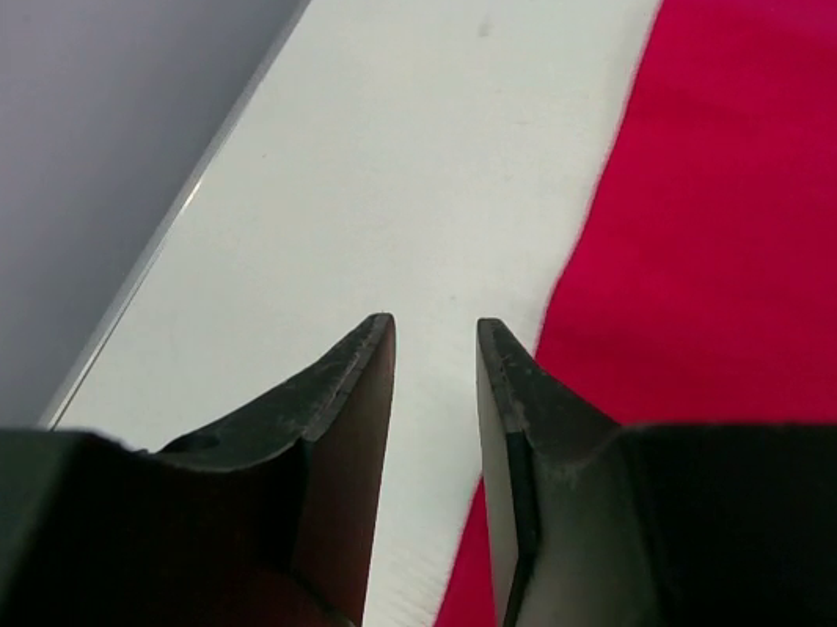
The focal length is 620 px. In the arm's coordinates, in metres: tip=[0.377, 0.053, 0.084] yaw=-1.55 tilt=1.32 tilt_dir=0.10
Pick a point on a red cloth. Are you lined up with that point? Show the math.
Red cloth: at (765, 269)
Going straight down, the gripper lands at: (499, 390)
Gap right in the picture ≈ 0.089 m
Gap up in the picture ≈ 0.030 m
Picture right, in the arm's axes = (cos(yaw), sin(yaw)) = (cos(-1.55), sin(-1.55)) = (0.021, -1.000)
Picture up, in the arm's axes = (-sin(yaw), cos(yaw)) = (1.000, 0.021)
Move = gap right × picture right + gap up × picture up = 0.089 × (0.021, -1.000) + 0.030 × (1.000, 0.021) = (0.032, -0.088) m
Target = tip + move = (0.377, 0.053) + (0.032, -0.088) = (0.409, -0.035) m
Length of the move = √(0.032² + (-0.088)²) = 0.094 m
Lined up (within 0.02 m)? 0.094 ≥ 0.02, so no
